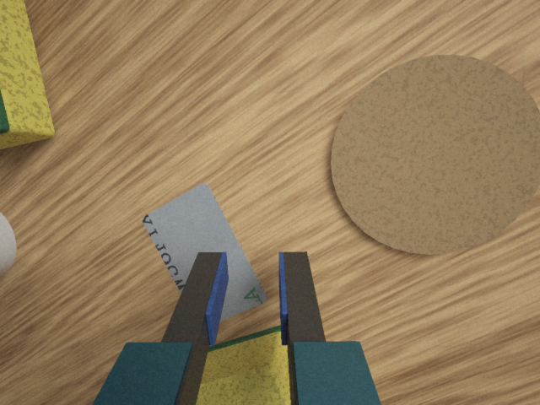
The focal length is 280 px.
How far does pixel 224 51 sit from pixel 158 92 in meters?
0.049

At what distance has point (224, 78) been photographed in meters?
0.166

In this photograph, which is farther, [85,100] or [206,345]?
[85,100]

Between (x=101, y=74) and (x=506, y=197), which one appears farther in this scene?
(x=101, y=74)

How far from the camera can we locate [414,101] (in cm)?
14.5

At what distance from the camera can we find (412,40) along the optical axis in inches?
5.71

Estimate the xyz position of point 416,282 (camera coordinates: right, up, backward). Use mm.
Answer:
(84, -46, -160)

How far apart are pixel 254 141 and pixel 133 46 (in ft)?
0.319

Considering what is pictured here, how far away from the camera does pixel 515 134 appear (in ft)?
0.454

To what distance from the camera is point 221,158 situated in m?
0.173

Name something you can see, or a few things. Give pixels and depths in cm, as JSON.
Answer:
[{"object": "coaster", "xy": [438, 154], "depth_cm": 14.6}, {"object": "card", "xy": [203, 232], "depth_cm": 18.0}]

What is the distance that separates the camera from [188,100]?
172 millimetres

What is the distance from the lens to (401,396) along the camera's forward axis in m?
0.170

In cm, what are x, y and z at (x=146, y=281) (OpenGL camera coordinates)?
(-8.6, -5.5, -19.4)

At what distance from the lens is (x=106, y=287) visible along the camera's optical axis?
20.1 centimetres

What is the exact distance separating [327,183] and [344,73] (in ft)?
0.199

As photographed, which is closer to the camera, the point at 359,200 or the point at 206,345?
the point at 206,345

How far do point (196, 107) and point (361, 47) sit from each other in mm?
100
